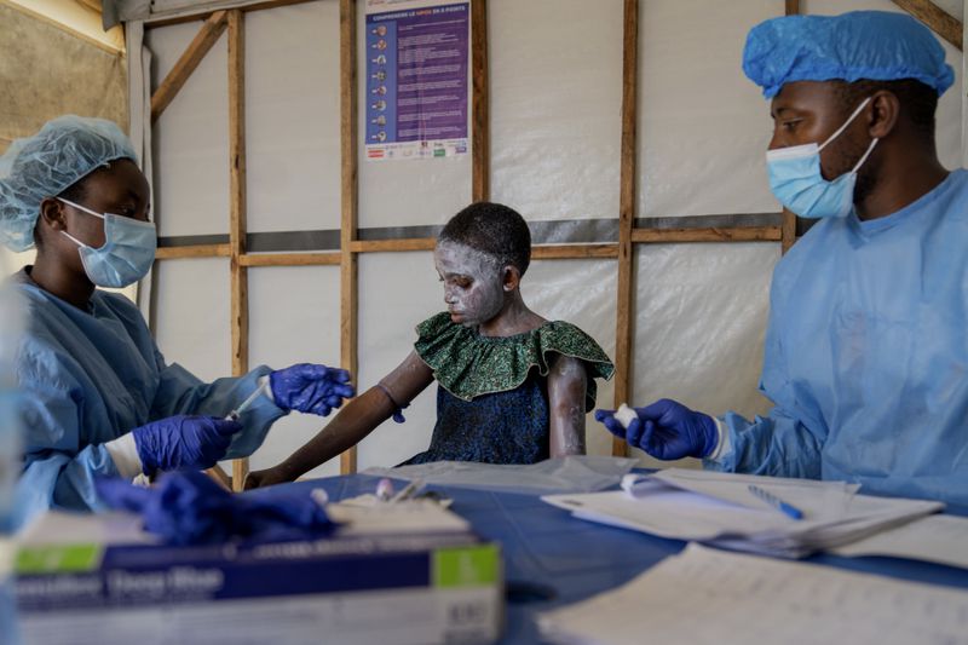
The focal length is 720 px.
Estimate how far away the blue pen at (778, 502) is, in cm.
103.0
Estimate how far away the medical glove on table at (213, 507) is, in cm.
58.7
